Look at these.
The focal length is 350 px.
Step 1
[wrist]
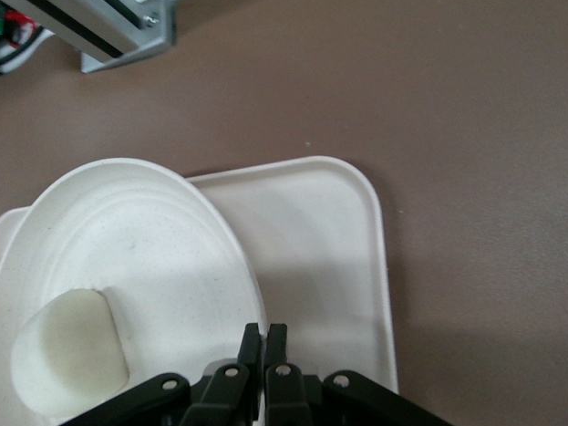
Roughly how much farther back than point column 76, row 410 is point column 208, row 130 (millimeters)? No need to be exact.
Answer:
69 millimeters.
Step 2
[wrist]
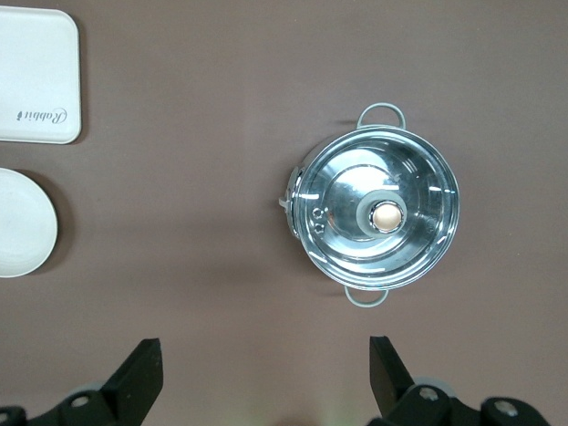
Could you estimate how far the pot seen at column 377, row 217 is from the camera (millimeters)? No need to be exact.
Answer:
462 millimeters.
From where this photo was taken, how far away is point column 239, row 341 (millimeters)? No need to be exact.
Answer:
684 millimeters.
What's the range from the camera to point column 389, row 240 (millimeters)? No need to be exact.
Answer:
595 millimeters.
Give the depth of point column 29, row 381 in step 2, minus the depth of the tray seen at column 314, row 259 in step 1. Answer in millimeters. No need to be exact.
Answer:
508 millimeters.
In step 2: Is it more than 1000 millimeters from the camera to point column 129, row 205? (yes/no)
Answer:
No.
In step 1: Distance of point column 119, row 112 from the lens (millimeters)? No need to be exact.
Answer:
267 millimeters.
